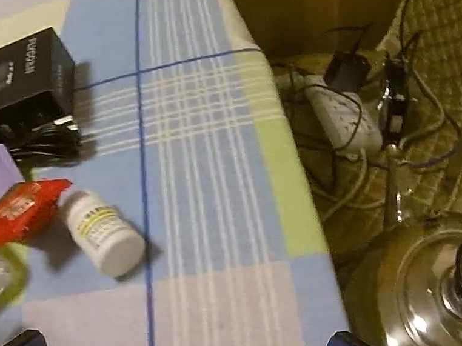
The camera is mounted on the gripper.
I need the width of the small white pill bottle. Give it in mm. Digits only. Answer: 26
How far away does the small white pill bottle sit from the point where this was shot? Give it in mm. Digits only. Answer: 218
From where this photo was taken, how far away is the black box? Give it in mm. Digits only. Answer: 283
